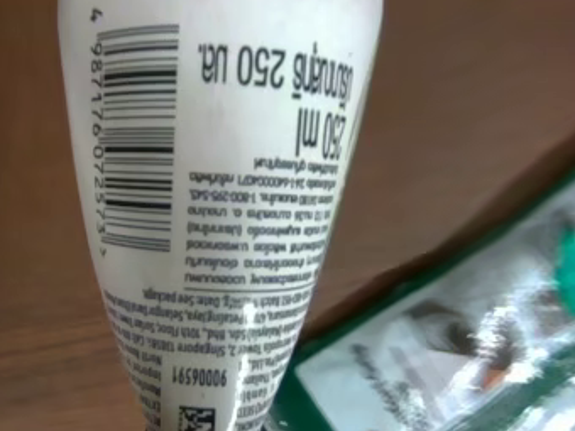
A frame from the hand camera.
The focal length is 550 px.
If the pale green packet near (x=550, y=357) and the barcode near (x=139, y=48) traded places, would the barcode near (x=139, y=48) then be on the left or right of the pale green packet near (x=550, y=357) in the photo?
right
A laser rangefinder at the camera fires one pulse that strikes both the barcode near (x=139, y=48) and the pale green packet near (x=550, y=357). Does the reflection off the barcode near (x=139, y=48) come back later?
no
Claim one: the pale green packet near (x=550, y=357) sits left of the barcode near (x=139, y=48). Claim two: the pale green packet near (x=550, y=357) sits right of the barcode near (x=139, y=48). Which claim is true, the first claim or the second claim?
the second claim
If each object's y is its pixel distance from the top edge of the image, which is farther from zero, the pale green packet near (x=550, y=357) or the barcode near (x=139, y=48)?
the pale green packet
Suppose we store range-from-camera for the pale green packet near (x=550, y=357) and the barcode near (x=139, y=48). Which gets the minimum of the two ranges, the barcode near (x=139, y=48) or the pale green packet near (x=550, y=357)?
the barcode
